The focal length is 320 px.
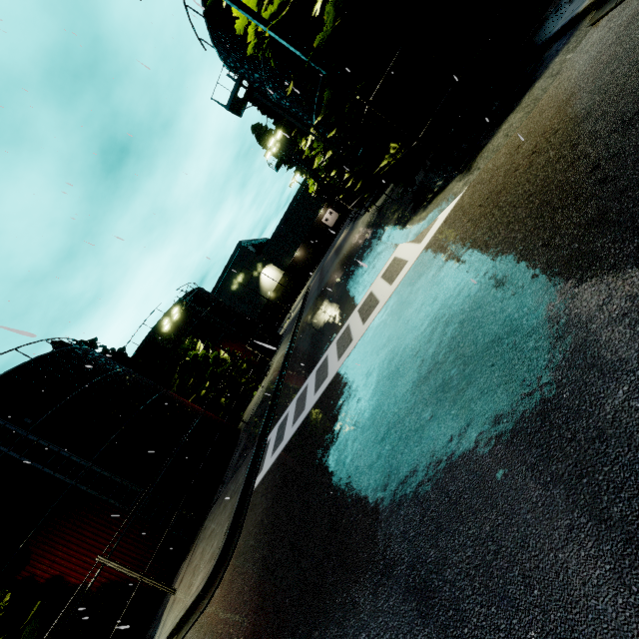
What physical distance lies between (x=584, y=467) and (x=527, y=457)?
45 cm

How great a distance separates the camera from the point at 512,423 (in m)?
3.01

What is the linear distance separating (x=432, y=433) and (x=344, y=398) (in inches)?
145

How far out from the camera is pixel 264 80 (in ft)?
55.7

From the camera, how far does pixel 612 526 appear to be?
77.1 inches

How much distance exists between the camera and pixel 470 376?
3912 mm

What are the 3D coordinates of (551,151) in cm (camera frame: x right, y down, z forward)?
(376, -273, 518)

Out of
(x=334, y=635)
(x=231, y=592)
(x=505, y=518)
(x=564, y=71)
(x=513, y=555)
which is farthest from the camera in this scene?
(x=231, y=592)

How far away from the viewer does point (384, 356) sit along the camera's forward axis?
673 centimetres

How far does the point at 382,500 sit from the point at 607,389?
2.83 metres

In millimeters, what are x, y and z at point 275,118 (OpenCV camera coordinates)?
(-3885, -17592, 27938)

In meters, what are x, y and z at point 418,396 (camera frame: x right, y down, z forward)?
(1.46, 1.14, 4.71)

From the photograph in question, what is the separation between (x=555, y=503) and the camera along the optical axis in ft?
7.57

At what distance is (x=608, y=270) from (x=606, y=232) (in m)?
0.55

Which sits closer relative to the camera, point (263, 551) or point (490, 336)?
point (490, 336)

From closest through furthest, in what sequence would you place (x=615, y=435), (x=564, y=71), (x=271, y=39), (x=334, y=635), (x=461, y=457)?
1. (x=615, y=435)
2. (x=461, y=457)
3. (x=334, y=635)
4. (x=564, y=71)
5. (x=271, y=39)

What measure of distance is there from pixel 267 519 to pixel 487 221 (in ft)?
26.9

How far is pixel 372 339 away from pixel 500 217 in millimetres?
3848

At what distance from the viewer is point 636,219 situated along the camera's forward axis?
302 centimetres

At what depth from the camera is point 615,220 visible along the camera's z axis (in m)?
3.24

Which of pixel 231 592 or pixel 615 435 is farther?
pixel 231 592

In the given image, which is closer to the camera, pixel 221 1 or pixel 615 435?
pixel 615 435

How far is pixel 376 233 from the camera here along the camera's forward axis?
667 inches
